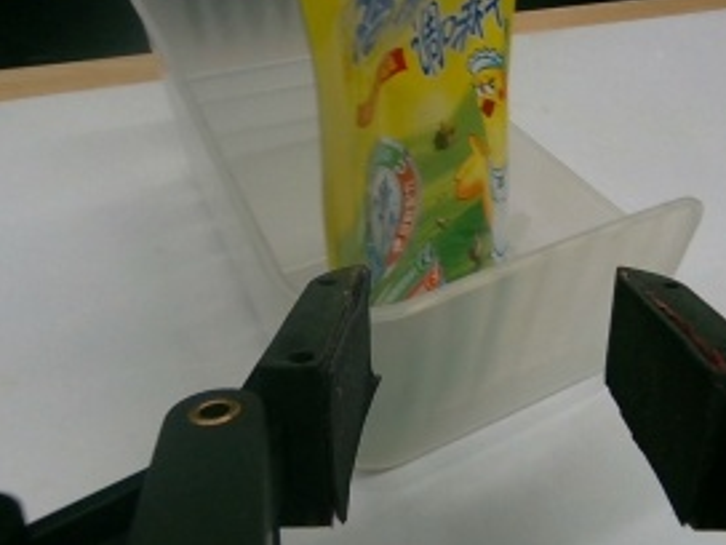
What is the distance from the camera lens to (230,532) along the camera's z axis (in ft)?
0.173

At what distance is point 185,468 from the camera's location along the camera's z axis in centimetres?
6.2

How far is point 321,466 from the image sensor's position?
7.7 centimetres

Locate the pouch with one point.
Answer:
(423, 121)

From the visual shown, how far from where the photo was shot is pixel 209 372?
0.286 metres

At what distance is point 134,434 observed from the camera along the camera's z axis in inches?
10.39
